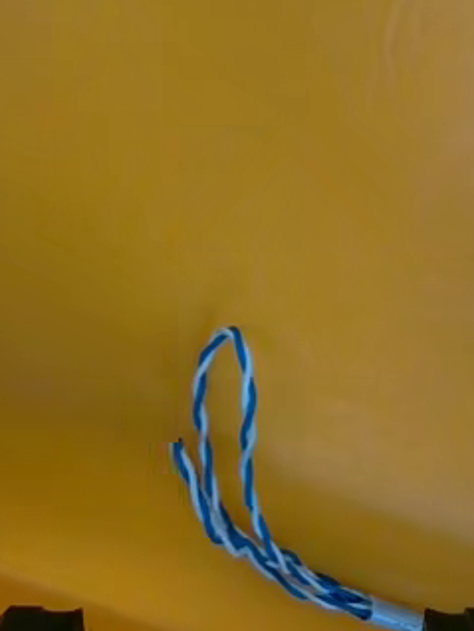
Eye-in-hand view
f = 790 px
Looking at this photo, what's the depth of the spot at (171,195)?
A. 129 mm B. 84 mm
A
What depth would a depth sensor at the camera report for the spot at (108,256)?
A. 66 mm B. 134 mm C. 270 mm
B
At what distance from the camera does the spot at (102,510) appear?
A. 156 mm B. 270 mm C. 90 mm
A
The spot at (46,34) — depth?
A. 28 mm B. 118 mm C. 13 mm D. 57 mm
B
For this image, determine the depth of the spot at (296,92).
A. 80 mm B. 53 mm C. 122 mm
C
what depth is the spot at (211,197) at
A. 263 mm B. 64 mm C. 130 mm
C
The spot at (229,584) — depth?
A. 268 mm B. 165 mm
B
